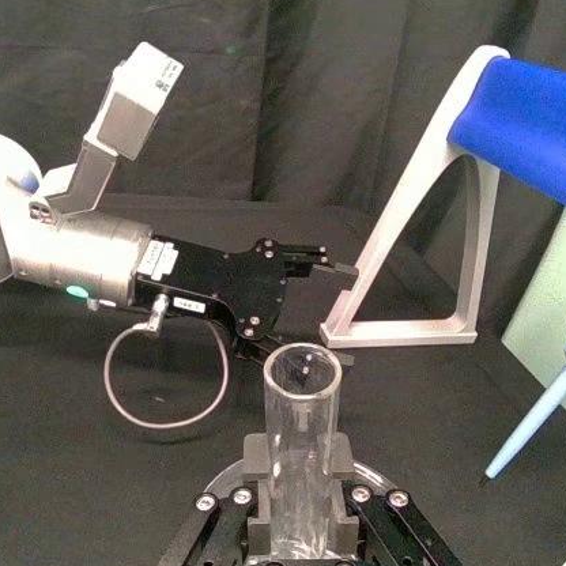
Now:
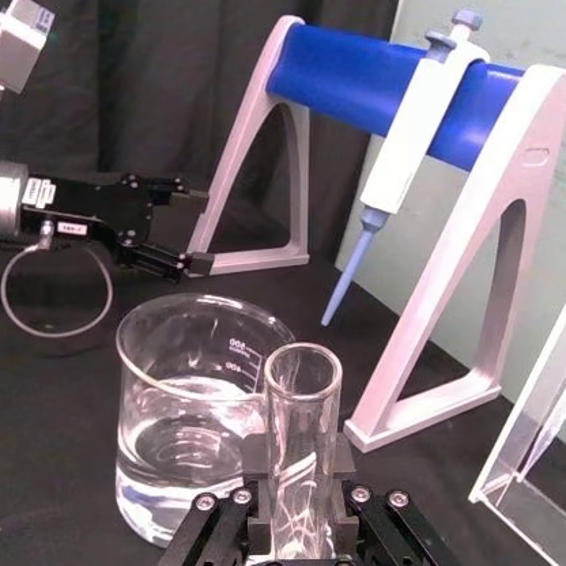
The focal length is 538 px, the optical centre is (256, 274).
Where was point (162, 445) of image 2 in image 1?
out of view
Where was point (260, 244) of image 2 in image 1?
[418, 310]
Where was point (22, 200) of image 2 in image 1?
[138, 268]
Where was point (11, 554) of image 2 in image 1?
out of view
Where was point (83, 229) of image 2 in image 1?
[201, 307]
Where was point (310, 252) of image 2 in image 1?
[479, 327]
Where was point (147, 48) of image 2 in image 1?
[316, 71]
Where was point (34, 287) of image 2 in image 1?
[153, 349]
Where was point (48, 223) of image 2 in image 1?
[162, 298]
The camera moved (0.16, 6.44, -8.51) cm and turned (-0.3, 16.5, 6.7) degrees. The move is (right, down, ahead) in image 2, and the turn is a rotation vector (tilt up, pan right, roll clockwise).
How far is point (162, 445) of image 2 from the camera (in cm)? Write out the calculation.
Match in image 1: out of view, so can't triangulate
Depth ~ 26.0 cm
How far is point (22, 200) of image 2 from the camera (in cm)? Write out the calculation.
Match in image 1: (138, 268)
Lens distortion: small
Without the rotation = (138, 268) rotated by (0.3, -16.5, -6.7) degrees = (-40, 290)
Disparity in y = 290 - 200 = 90 px
Pixels from centre = 290 - 274 = 16 px
Depth = (focal length * move down - pixels from centre * move ahead) / disparity = (538 * 6.44 - 16 * (-8.51)) / 90 = (3464.72 - (-136.16)) / 90 = 3600.88 / 90 = 40.0 cm
